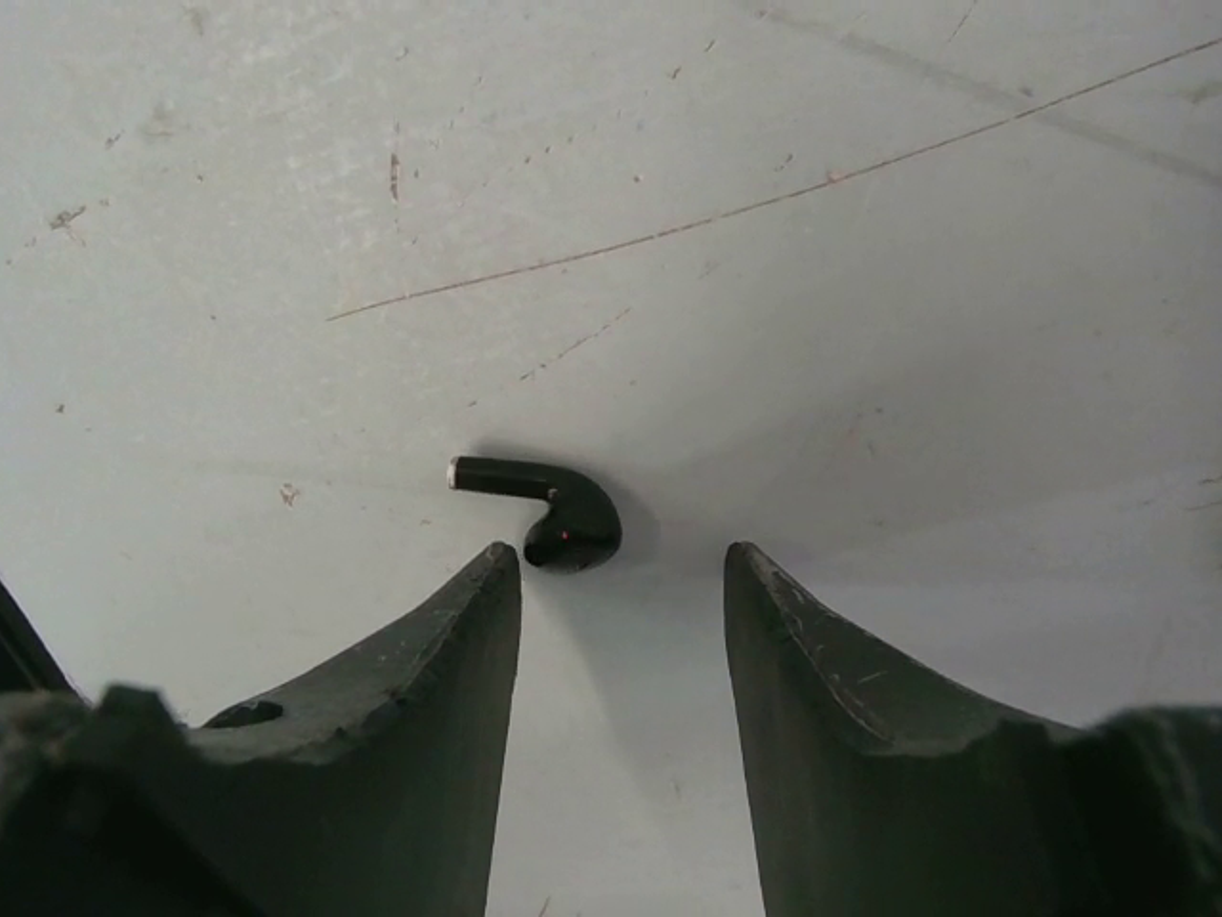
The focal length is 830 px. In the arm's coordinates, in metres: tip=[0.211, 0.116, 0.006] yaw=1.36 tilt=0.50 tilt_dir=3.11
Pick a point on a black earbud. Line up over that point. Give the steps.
Black earbud: pixel (571, 539)
Where the gripper would land: (617, 558)
Gap right in the picture ~ -0.008 m
Gap up in the picture ~ 0.005 m
Picture right, in the arm's axes = (cos(yaw), sin(yaw)) = (cos(1.36), sin(1.36)) = (0.209, 0.978)
Picture up, in the arm's axes = (-sin(yaw), cos(yaw)) = (-0.978, 0.209)
Move = gap right * picture right + gap up * picture up = -0.008 * (0.209, 0.978) + 0.005 * (-0.978, 0.209) = (-0.007, -0.007) m
Target = tip + move = (0.211, 0.116) + (-0.007, -0.007) = (0.204, 0.109) m
Length of the move = sqrt((-0.007)**2 + (-0.007)**2) = 0.010 m
Lined up already (within 0.02 m)? 0.010 < 0.02, so yes
